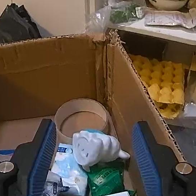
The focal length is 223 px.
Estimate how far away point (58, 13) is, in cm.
76.2
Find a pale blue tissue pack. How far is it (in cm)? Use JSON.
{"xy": [67, 173], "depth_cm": 25.5}
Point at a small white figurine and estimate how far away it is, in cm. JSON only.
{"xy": [94, 144], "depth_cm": 24.7}
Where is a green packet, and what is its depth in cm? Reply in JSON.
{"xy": [107, 177], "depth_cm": 24.9}
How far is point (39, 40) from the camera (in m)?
0.290
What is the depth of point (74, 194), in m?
0.222
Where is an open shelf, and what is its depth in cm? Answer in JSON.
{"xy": [166, 33], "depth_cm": 67.1}
